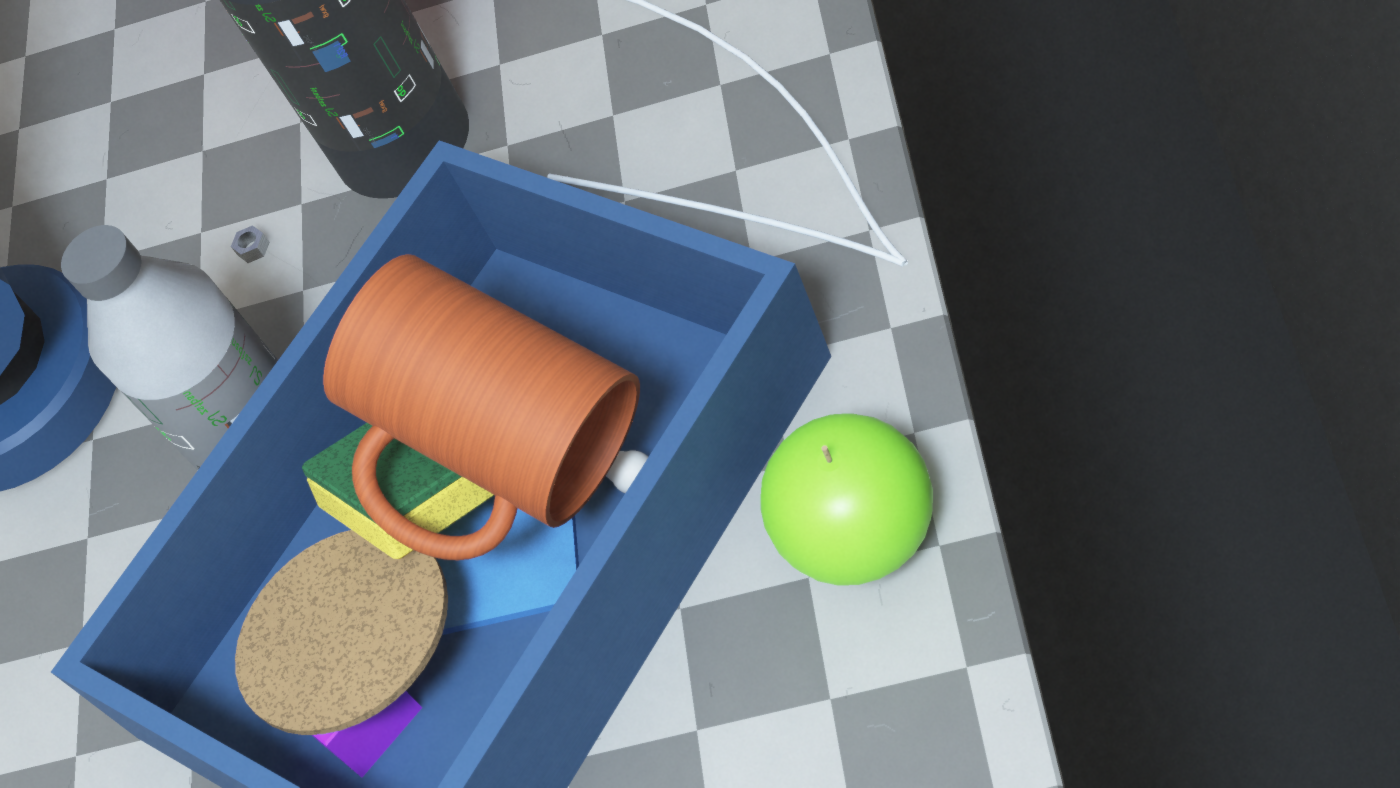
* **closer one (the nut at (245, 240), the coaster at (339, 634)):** the coaster
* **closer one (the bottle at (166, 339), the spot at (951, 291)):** the bottle at (166, 339)
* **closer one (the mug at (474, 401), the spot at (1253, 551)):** the mug at (474, 401)
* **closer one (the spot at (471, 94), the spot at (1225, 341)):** the spot at (471, 94)
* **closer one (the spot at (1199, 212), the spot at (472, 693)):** the spot at (472, 693)
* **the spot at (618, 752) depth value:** 33.0 inches
